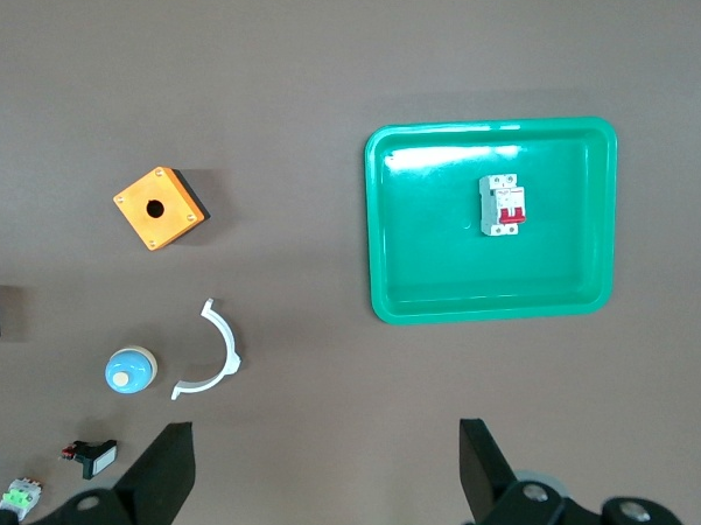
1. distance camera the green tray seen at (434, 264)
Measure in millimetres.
625 mm
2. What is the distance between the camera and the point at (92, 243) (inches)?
24 in
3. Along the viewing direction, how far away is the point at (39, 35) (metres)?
0.57 m
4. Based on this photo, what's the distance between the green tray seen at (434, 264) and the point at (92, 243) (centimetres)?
47 cm
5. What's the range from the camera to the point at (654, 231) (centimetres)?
63 cm
